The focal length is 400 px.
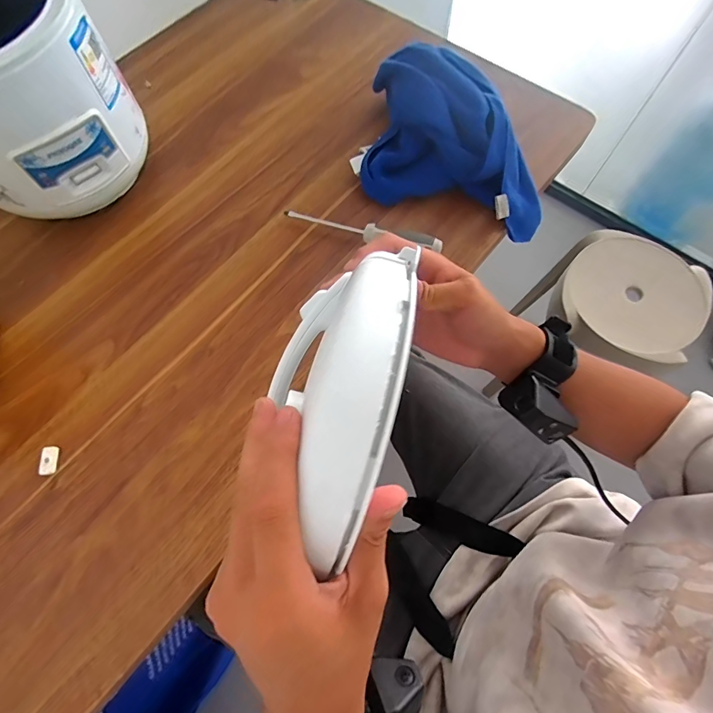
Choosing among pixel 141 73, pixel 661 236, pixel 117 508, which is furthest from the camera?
pixel 661 236

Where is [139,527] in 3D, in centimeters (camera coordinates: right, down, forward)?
(-19.9, 15.6, 37.0)

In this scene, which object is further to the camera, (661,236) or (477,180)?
(661,236)

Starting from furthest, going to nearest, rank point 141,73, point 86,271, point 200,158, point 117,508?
point 141,73 → point 200,158 → point 86,271 → point 117,508

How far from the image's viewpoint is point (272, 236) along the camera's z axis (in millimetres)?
472

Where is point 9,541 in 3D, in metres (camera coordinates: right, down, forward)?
(-0.314, 0.167, 0.365)

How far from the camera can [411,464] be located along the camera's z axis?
591mm

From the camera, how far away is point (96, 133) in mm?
416

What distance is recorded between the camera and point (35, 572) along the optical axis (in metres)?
0.356

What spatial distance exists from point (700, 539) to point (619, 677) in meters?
0.129

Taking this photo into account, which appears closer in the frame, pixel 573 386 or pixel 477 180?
pixel 573 386

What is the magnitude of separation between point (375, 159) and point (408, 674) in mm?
482

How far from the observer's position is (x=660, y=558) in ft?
0.955

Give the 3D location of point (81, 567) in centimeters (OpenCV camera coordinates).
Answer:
(-24.5, 18.8, 35.9)

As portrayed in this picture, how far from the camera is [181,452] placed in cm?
39.3

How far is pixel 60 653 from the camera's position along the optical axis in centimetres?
33.3

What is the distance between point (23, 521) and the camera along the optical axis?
1.218 ft

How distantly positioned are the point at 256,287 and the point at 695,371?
1325 millimetres

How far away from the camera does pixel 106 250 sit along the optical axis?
48.7 cm

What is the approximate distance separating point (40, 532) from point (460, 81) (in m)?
0.618

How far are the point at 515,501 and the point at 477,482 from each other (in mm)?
49

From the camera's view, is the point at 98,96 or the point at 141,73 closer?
the point at 98,96

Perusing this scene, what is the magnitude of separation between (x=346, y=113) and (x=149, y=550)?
1.874 feet
